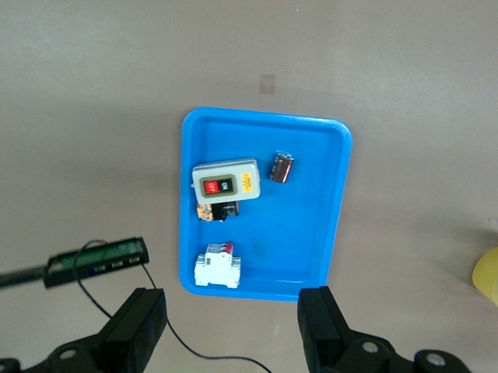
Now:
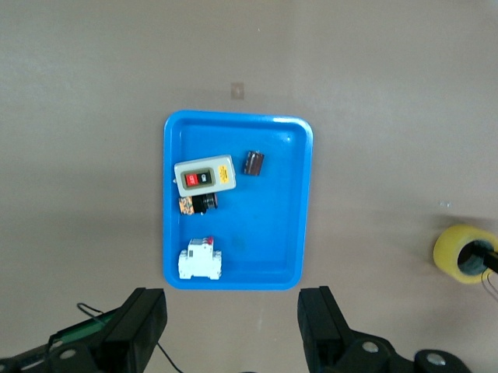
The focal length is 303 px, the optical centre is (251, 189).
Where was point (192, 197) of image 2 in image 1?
[212, 204]
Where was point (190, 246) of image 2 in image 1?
[207, 254]
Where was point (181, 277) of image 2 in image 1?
[198, 283]
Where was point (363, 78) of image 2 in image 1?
[419, 72]
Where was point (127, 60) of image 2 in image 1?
[142, 44]
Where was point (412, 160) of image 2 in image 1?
[465, 171]
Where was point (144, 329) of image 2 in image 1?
on the gripper
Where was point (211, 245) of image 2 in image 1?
[230, 254]
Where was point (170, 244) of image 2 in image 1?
[187, 248]
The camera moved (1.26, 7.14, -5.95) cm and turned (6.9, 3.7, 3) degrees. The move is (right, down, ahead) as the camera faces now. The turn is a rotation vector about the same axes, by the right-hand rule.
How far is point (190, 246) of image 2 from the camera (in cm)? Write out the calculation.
Same point in image 1: (207, 254)
Lens distortion: small
Corrected for the turn = (207, 254) rotated by (-6.9, -3.7, -3) degrees = (190, 297)
Disparity in y = 297 - 246 = 51 px
Pixels from centre = 297 - 189 = 108 px
Depth = (focal length · move down - pixels from centre · move ahead) / disparity = (303 · 7.14 - 108 · (-5.95)) / 51 = (2163.42 - (-642.6)) / 51 = 2806.02 / 51 = 55.0 cm
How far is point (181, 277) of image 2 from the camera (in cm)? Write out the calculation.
Same point in image 1: (198, 283)
Lens distortion: small
Corrected for the turn = (198, 283) rotated by (-6.9, -3.7, -3) degrees = (181, 330)
Disparity in y = 330 - 277 = 53 px
Pixels from centre = 330 - 189 = 141 px
Depth = (focal length · move down - pixels from centre · move ahead) / disparity = (303 · 7.14 - 141 · (-5.95)) / 53 = (2163.42 - (-838.95)) / 53 = 3002.37 / 53 = 56.6 cm
